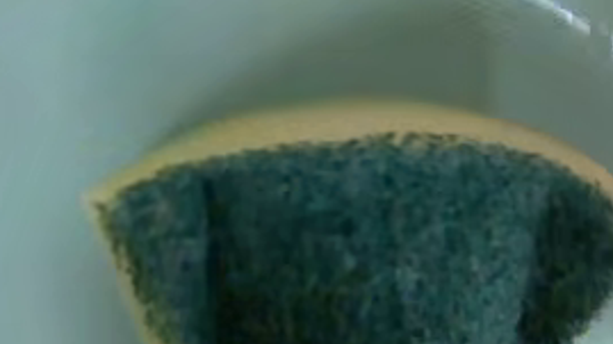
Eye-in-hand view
Query: Give me the range from the camera to point <158, 194>.
Result: Roughly 8.0 cm
Query: Do you see a sponge anywhere? Write 1 for yes and 0 for no.
Result: 1
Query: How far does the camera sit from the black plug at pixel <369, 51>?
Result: Not found
